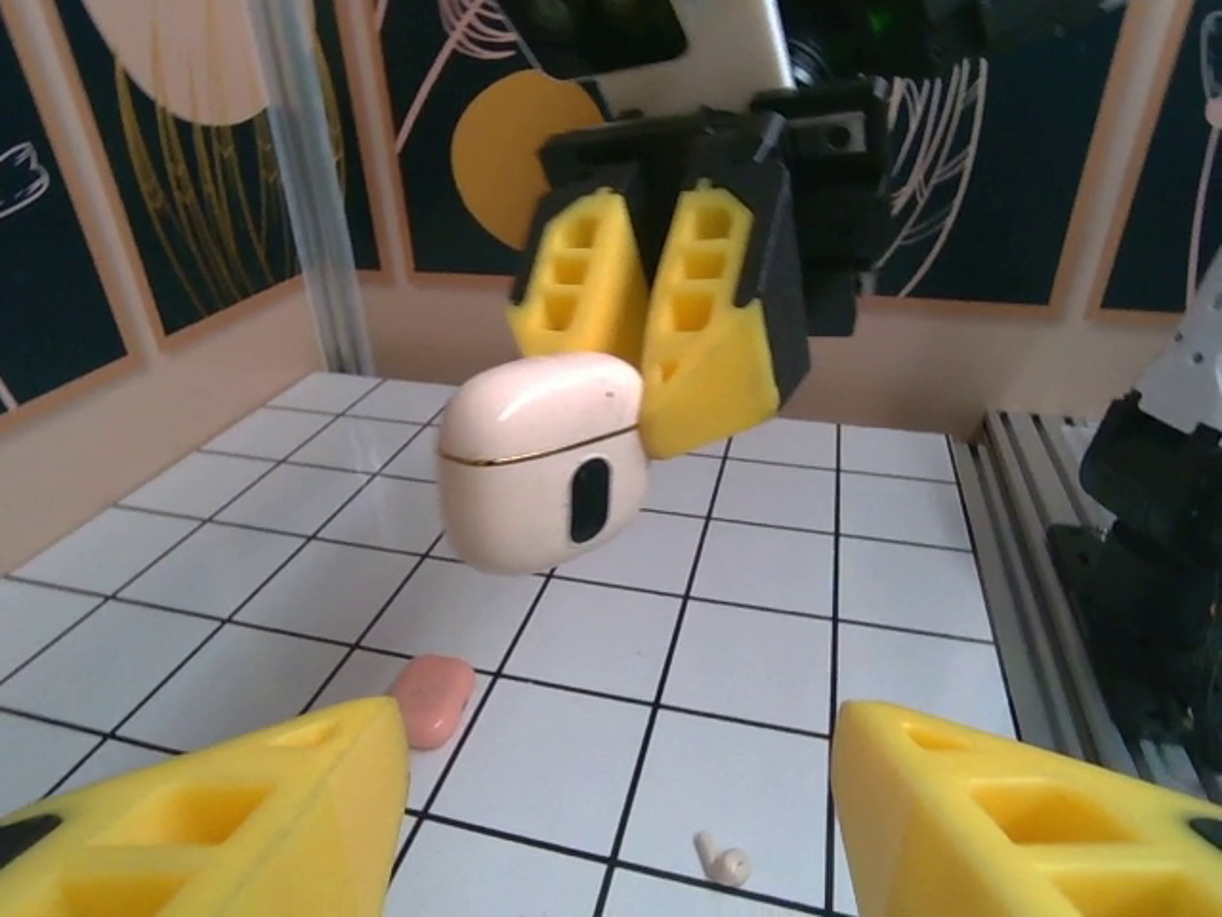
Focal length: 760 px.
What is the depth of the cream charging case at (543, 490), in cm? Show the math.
True span ≈ 4.3 cm
Endpoints: (533, 357), (549, 567)
Span in pixels = √((549 - 533)² + (567 - 357)²) = 211 px
Distance from the camera = focal length · true span / span in pixels = 760 · 4.3 / 211 = 15.5 cm
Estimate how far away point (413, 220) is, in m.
0.837
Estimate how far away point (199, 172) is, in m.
0.702
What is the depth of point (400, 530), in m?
0.604
